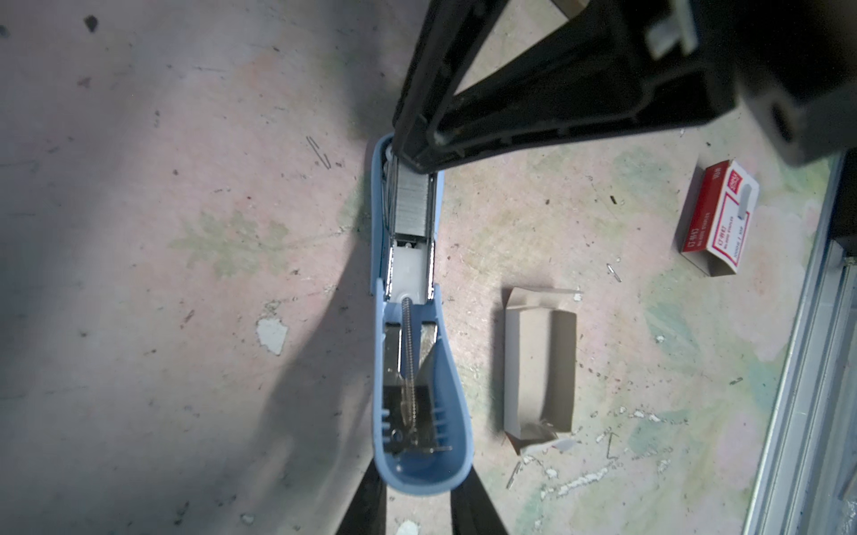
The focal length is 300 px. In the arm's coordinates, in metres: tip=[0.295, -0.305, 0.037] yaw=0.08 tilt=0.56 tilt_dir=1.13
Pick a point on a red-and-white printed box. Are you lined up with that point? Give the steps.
Red-and-white printed box: at (721, 220)
Going straight down, the gripper lands at: (414, 466)
Gap right in the image ≈ 0.177 m
Gap up in the image ≈ 0.088 m
Image right, in the arm's axes = (cos(yaw), sin(yaw)) = (cos(0.08), sin(0.08)) = (0.997, 0.080)
Image up, in the arm's axes = (-sin(yaw), cos(yaw)) = (-0.080, 0.997)
Move = gap right × image right + gap up × image up = 0.177 × (0.997, 0.080) + 0.088 × (-0.080, 0.997) = (0.169, 0.102) m
New position = tip + move = (0.295, -0.305) + (0.169, 0.102) = (0.464, -0.203) m
Distance to move = √(0.169² + 0.102²) = 0.197 m
Lined up (within 0.02 m)? 0.197 ≥ 0.02, so no
